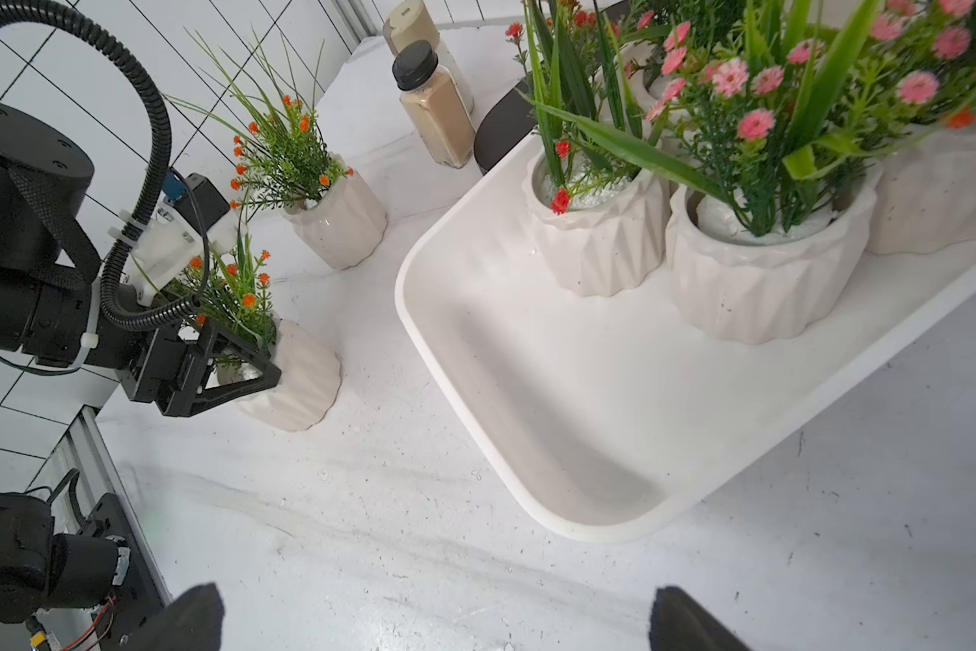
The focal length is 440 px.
fingertips to the potted gypsophila at (292,177) = 395mm
